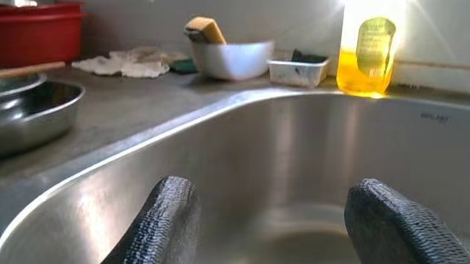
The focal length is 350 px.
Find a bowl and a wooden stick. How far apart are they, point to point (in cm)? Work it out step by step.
Bowl: at (235, 61), depth ≈ 48.0 cm
Wooden stick: at (16, 72), depth ≈ 32.4 cm
Offset across the image ≈ 20.9 cm
Depth offset = 48.0 − 32.4 = 15.6 cm
Straight-line distance = √(offset across the image² + depth offset²) = √(20.9² + 15.6²) = 26.1 cm
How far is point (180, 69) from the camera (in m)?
0.56
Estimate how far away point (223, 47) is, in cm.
46.8
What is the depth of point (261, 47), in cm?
48.2
